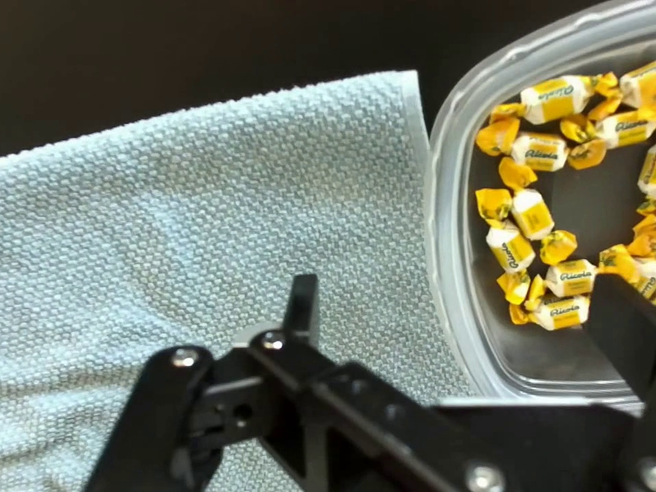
[request] How far is the bowl at (x=448, y=204) to pixel (x=455, y=178) (m)?
[reply] 0.013
[request] Could you estimate how far the bowl at (x=448, y=204) is from the camera (m)?
[reply] 0.230
[request] what depth is pixel (x=393, y=260) at
(in m)
[reply] 0.252
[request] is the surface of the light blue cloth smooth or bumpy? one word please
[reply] bumpy
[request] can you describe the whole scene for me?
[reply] a light blue textured cloth lies on a dark surface, with a clear plastic container to its right. the container holds a bunch of candies in yellow and white wrappers. part of a black robot gripper shows along the bottom of the view.
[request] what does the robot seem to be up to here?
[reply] it might be getting ready to move things between the container and the cloth, though its gripper isn't holding anything that can be seen.
[request] which of the towel at (x=211, y=225) and pixel (x=515, y=29) does the camera see from farther away
[reply] towel at (x=211, y=225)
